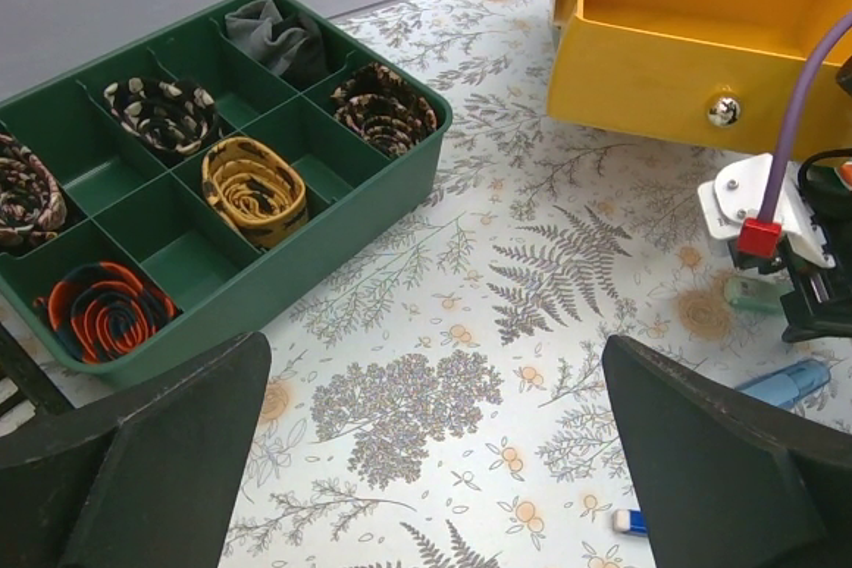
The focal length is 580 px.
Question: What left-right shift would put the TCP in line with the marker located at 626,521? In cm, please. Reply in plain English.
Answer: About 11.5 centimetres right.

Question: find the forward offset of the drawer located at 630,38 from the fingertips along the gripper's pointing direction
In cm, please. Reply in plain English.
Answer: 25.9 centimetres from the fingertips.

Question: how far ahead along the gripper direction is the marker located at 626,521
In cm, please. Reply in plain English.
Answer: 2.9 centimetres or so.

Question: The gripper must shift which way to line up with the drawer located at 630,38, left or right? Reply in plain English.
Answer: Confirmed: right.

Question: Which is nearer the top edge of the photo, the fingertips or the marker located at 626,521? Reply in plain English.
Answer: The fingertips are closer to the top edge than the marker located at 626,521.

